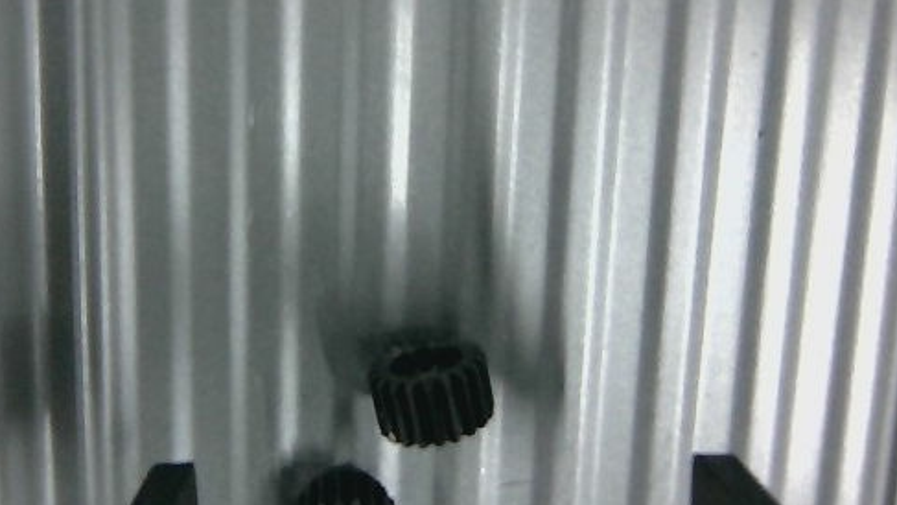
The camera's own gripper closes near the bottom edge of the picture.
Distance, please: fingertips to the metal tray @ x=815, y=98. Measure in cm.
10.5
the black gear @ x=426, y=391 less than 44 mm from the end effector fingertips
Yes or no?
Yes
